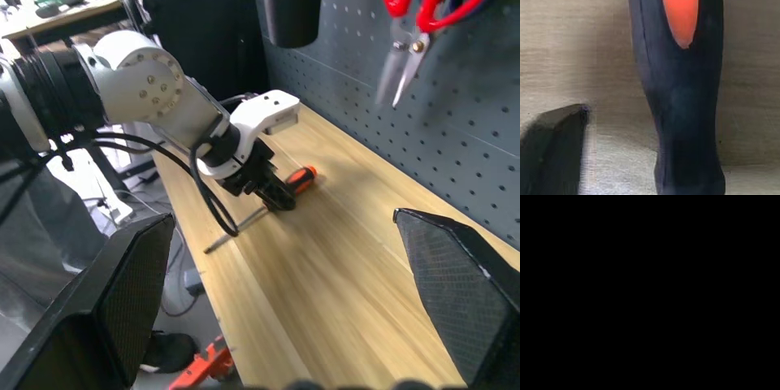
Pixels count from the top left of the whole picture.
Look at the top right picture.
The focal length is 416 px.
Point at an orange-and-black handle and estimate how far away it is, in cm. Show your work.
Pixel: (681, 40)
Edge pixels: (633, 34), (722, 25)
Size in pixels = √((722 − 633)² + (34 − 25)²) = 89 px
Actual size ≈ 2.3 cm
Depth = focal length × actual size ÷ size in pixels = 416 × 2.3 ÷ 89 = 10.8 cm
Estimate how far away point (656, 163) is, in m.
0.11
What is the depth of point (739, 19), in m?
0.12
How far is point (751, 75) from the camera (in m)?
0.12
